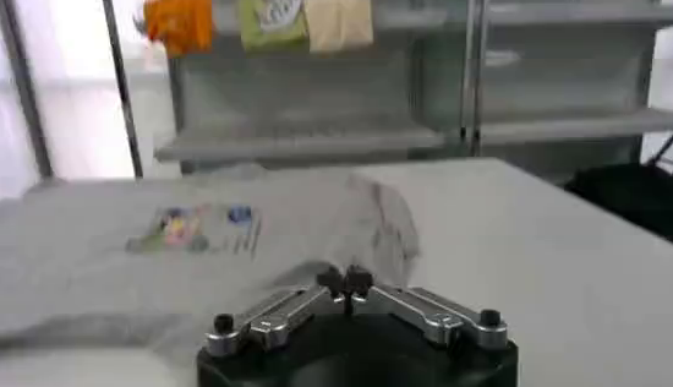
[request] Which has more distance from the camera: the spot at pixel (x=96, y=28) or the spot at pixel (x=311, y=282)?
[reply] the spot at pixel (x=96, y=28)
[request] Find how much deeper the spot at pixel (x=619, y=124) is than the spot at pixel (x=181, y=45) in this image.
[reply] 0.24 meters
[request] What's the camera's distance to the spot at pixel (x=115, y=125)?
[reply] 1.77 meters
